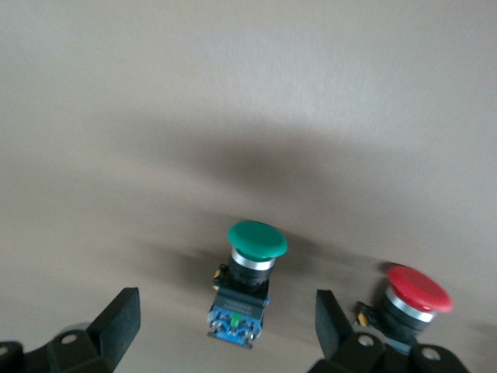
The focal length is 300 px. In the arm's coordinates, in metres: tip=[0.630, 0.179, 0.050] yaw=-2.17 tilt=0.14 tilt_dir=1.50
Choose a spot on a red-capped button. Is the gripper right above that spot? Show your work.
Red-capped button: at (415, 299)
Spot straight below the gripper: (238, 272)
Offset right in the picture ≈ 0.109 m
Offset up in the picture ≈ -0.013 m
Picture right, in the arm's axes = (cos(yaw), sin(yaw)) = (cos(-2.17), sin(-2.17)) = (-0.564, -0.826)
Picture up, in the arm's axes = (-sin(yaw), cos(yaw)) = (0.826, -0.564)
Move = offset right · picture right + offset up · picture up = 0.109 · (-0.564, -0.826) + (-0.013) · (0.826, -0.564) = (-0.072, -0.083) m
Goal = tip + move = (0.630, 0.179) + (-0.072, -0.083) = (0.558, 0.096) m
Distance to move = √((-0.072)² + (-0.083)²) = 0.110 m
Lined up (within 0.02 m)? 0.110 ≥ 0.02, so no
